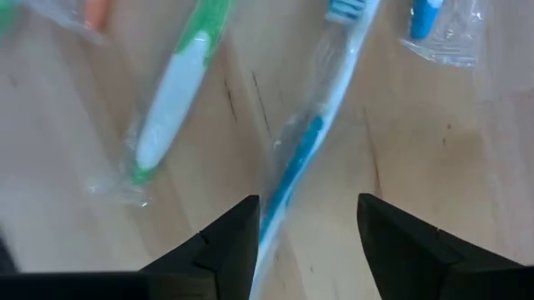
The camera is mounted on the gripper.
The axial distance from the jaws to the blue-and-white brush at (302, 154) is 0.021 meters.
